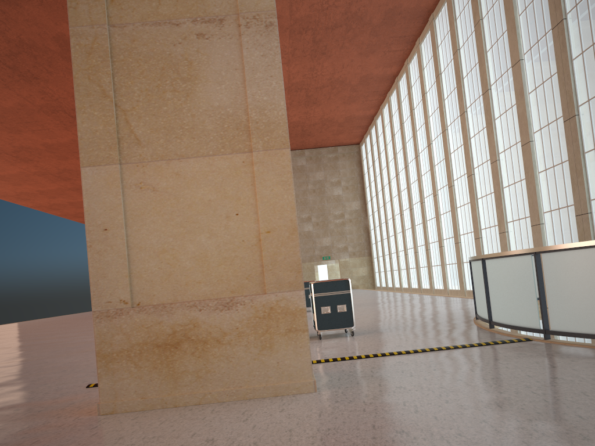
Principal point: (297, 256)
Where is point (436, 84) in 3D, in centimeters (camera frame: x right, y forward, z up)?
(878, 3243, 1087)

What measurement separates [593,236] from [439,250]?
17220mm

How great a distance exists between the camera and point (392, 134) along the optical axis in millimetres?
45272

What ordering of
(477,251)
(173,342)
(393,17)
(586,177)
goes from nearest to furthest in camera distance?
1. (173,342)
2. (586,177)
3. (477,251)
4. (393,17)

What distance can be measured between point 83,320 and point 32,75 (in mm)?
21956

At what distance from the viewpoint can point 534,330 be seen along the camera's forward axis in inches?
393

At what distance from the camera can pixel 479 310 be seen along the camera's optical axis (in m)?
13.3

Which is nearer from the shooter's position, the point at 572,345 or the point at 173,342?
the point at 173,342

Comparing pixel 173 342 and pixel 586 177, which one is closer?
pixel 173 342

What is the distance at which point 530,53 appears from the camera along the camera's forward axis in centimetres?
2112

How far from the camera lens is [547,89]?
20.1 m

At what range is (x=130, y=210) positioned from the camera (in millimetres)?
7389

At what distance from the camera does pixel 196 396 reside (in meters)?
7.22

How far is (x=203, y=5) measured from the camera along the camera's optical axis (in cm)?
757

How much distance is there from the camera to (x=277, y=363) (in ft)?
24.0

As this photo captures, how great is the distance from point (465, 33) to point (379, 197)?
90.1 feet

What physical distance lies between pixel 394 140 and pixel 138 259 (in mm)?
40338

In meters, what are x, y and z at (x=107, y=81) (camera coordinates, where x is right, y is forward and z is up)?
(-2.76, 7.45, 2.54)

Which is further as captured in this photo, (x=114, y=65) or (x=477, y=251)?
(x=477, y=251)

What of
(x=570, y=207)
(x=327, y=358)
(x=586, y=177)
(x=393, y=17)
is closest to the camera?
(x=327, y=358)

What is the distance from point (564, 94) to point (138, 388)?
60.1 ft

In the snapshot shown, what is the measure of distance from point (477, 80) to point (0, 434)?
26.4 meters

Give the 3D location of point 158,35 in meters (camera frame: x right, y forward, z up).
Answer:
(-2.03, 7.53, 3.25)
